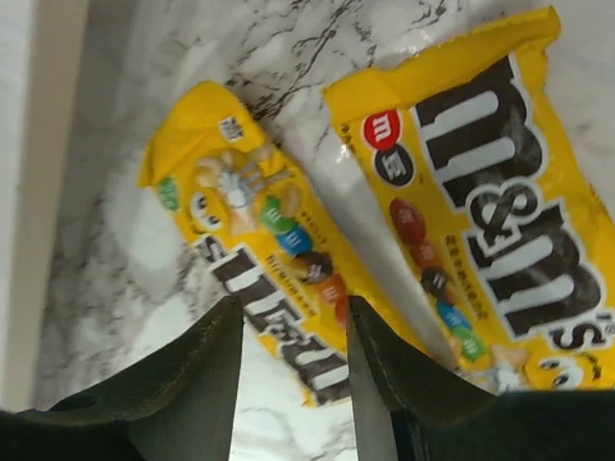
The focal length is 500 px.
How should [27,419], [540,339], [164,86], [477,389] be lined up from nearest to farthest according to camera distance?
[27,419]
[477,389]
[540,339]
[164,86]

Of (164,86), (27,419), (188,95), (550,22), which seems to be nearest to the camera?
(27,419)

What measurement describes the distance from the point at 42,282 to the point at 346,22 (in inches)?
5.23

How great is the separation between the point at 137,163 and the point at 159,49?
4.8cm

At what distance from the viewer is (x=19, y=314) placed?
0.568 feet

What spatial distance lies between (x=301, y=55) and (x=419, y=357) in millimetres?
101

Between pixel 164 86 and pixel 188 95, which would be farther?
pixel 164 86

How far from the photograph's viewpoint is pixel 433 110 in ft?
0.411

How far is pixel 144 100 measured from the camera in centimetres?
18.7

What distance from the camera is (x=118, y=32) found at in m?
0.179

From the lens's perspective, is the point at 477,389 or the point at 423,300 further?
the point at 423,300

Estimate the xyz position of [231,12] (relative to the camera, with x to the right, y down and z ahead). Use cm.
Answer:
(-2.4, -6.8, 15.9)

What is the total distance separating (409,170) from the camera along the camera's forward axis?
133 millimetres

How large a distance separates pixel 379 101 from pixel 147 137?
100 millimetres

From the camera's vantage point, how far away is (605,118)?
0.422 feet

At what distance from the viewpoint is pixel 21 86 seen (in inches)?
4.66

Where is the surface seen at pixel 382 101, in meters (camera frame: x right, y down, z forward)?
(0.020, -0.034, 0.135)

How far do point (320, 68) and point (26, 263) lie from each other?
0.111 meters

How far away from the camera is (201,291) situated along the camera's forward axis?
21.9cm

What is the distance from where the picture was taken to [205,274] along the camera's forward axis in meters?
0.214

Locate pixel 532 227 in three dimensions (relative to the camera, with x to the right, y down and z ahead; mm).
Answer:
(56, -1, 124)

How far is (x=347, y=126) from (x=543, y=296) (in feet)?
0.231
